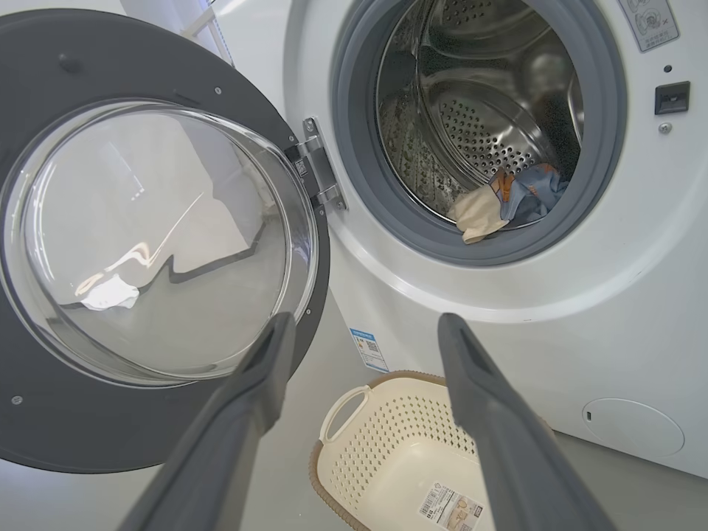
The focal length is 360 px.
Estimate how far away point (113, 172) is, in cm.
33.0
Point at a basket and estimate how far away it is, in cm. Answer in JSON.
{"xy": [396, 476], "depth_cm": 53.3}
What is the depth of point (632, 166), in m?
0.288
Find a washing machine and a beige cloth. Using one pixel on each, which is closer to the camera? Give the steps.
Washing machine: at (140, 192), depth ≈ 34.9 cm
Beige cloth: at (475, 211), depth ≈ 49.5 cm
Comparison: 34.9 < 49.5
Closer: washing machine
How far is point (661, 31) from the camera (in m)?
0.232
